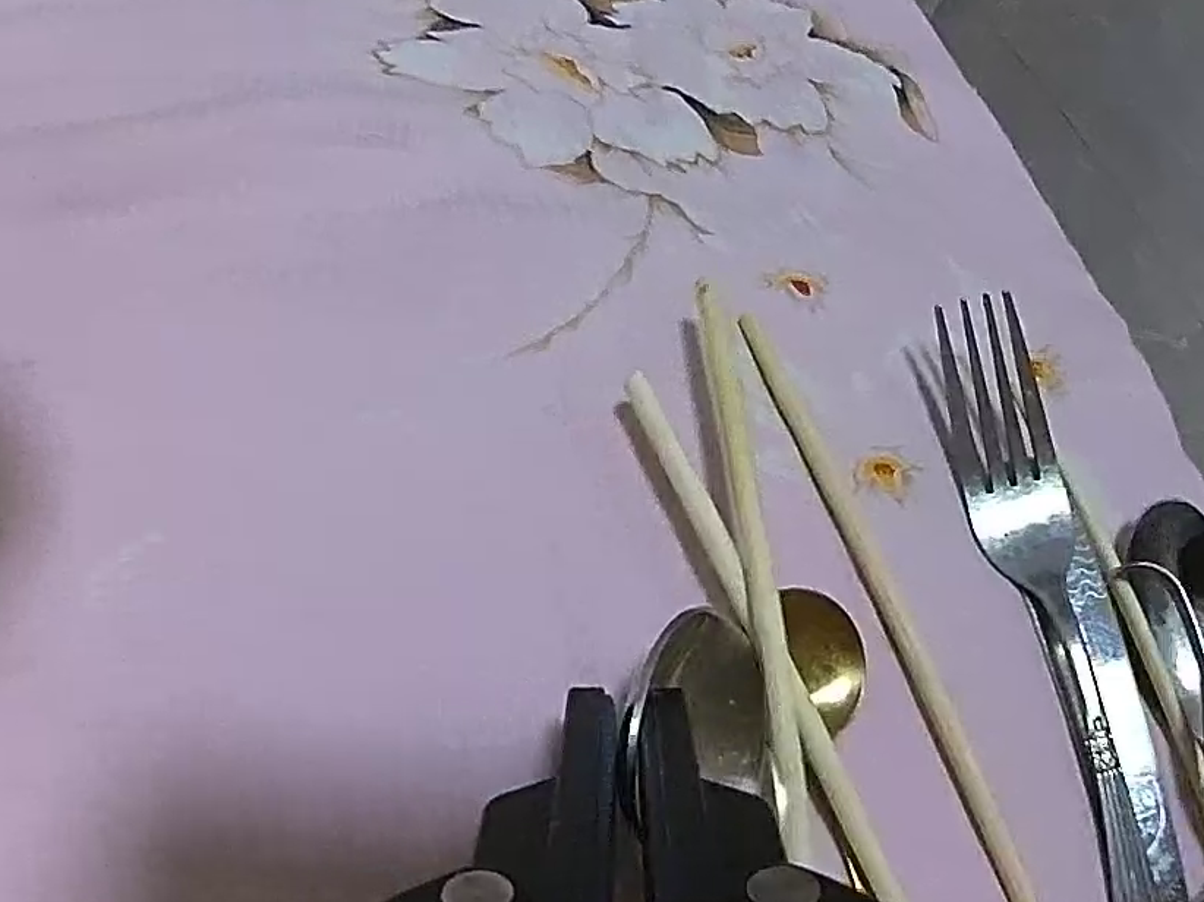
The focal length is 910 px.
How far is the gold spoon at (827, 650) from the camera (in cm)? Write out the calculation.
Real span ~ 2.5 cm
Edge pixels: (807, 588), (850, 719)
Span in pixels = sqrt((850 - 807)**2 + (719 - 588)**2) = 138 px
Depth = focal length * real span / span in pixels = 910 * 2.5 / 138 = 16.5 cm
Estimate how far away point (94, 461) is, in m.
0.14
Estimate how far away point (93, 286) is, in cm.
15.1
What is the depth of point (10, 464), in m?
0.13
